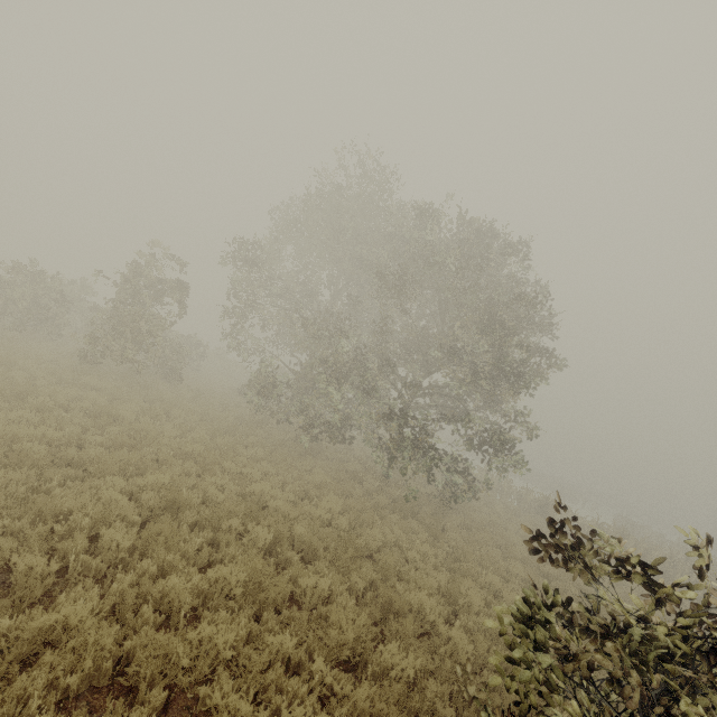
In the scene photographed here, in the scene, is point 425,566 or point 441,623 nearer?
point 441,623

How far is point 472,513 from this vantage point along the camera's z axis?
53.5 feet

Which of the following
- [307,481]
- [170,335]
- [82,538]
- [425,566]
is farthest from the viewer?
[170,335]

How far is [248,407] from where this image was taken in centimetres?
2081

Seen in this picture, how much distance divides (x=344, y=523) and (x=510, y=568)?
5720mm

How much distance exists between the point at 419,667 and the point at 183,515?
5.19m

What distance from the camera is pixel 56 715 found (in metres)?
3.55

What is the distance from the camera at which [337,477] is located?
1395 centimetres

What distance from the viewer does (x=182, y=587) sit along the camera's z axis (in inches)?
207

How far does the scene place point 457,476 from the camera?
46.8 feet

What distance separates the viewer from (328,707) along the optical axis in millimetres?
4719

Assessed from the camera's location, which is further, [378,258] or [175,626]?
[378,258]

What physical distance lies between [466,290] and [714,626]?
39.0 feet

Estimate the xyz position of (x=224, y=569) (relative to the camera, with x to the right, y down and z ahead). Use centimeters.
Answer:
(-213, 336, 570)

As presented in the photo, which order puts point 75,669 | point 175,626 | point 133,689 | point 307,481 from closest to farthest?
1. point 75,669
2. point 133,689
3. point 175,626
4. point 307,481

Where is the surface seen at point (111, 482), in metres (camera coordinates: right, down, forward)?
(-5.05, 2.53, 7.34)

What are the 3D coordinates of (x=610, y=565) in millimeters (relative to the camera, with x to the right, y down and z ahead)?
(2891, 2376, 4121)

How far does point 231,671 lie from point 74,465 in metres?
6.02

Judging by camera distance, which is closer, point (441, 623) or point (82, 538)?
point (82, 538)

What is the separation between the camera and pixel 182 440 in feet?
37.0

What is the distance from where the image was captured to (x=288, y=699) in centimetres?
438

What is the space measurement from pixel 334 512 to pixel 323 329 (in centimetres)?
876
